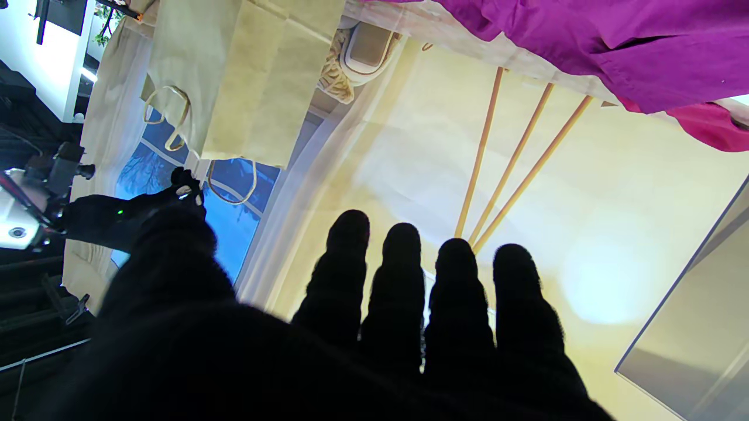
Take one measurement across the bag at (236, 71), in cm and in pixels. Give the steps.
True span: about 20.5 cm
Edges: (151, 55), (315, 87)
Span in pixels = sqrt((315 - 151)^2 + (87 - 55)^2) = 167 px
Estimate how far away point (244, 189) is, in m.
0.765
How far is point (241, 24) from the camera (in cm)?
28.2
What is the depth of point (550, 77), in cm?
54.5
